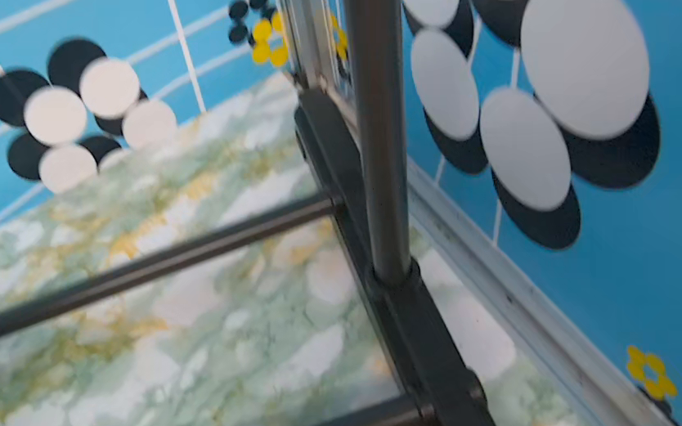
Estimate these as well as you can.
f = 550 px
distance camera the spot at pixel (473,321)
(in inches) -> ~14.7 in
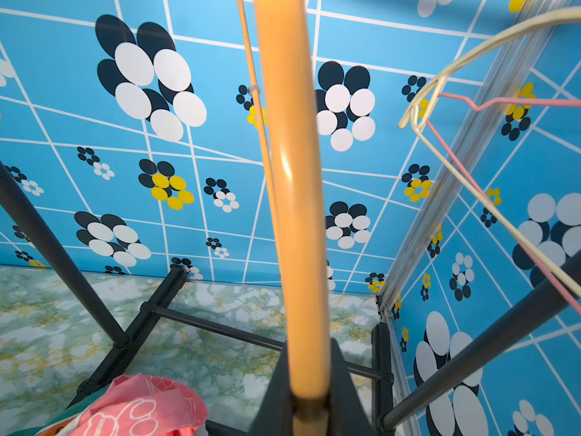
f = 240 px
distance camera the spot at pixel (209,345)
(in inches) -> ~22.4 in
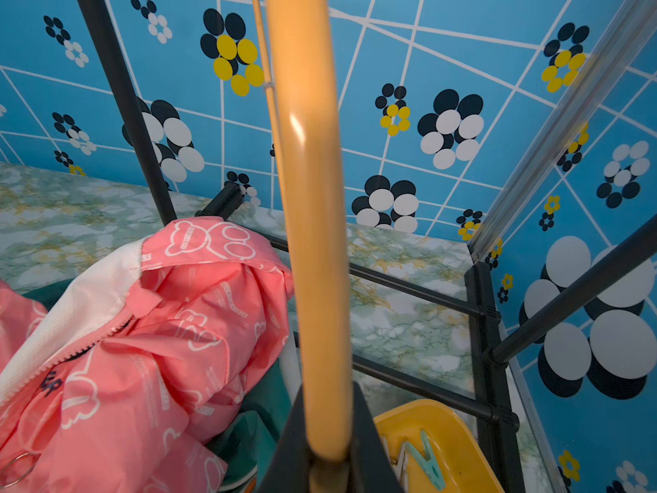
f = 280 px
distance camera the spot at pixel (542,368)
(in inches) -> ~18.7 in
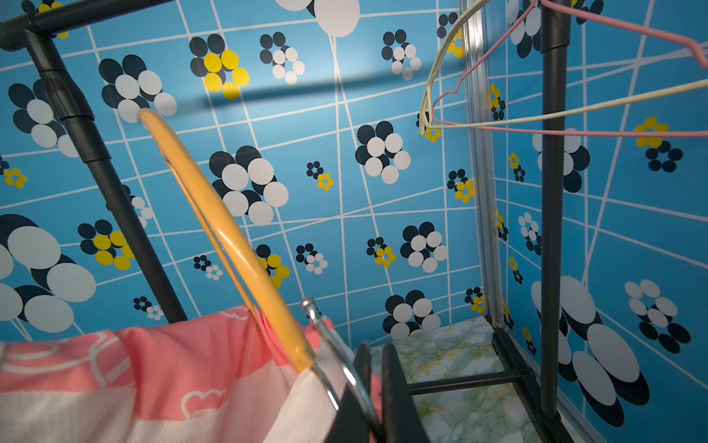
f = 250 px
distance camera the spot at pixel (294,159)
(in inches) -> ~22.1 in
